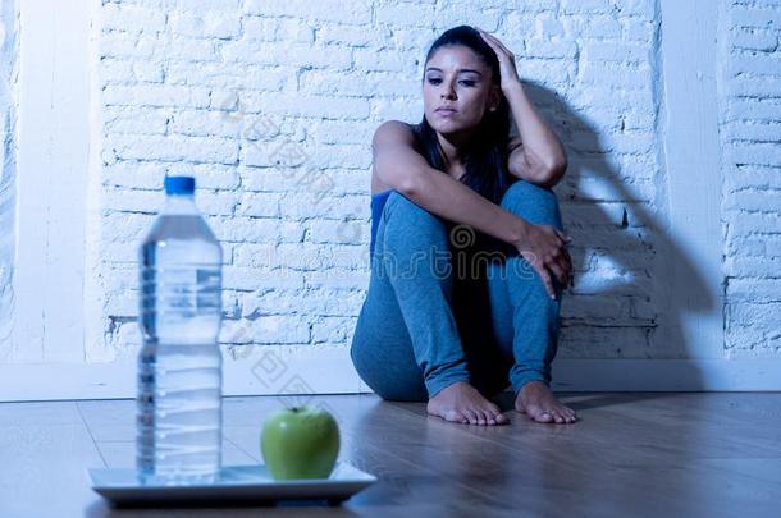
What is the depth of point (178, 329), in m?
2.589
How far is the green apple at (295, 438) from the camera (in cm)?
247.0
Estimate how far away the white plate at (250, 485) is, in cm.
245.7
